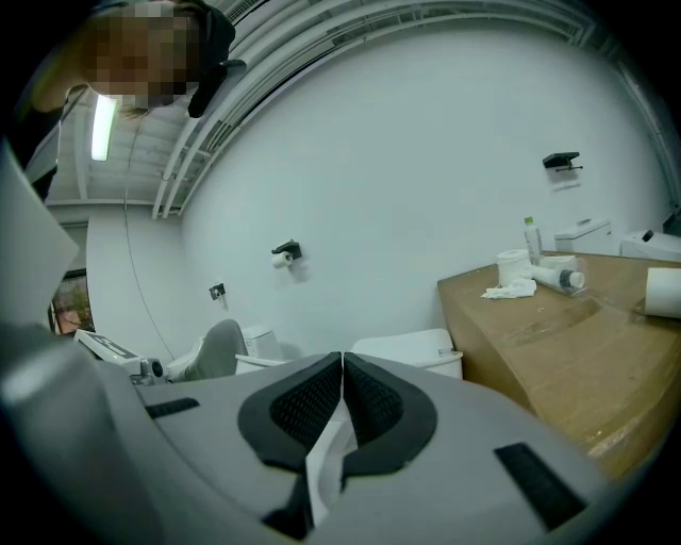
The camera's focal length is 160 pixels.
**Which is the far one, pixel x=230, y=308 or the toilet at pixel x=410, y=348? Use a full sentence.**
Between pixel x=230, y=308 and the toilet at pixel x=410, y=348, the one lying at greater depth is pixel x=230, y=308.

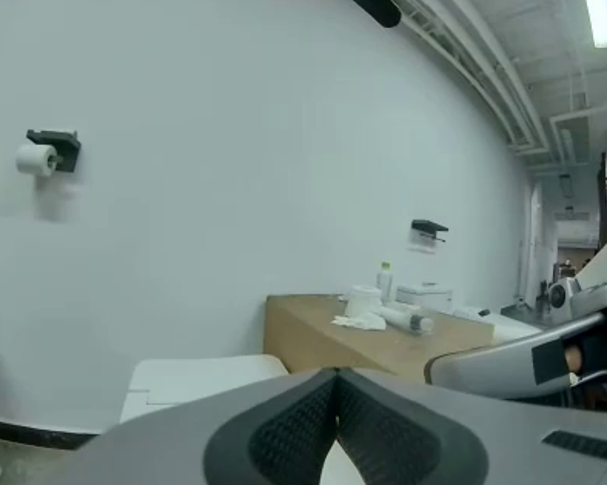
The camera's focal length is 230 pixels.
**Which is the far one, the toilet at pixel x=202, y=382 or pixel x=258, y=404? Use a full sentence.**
Between the toilet at pixel x=202, y=382 and pixel x=258, y=404, the one lying at greater depth is the toilet at pixel x=202, y=382.

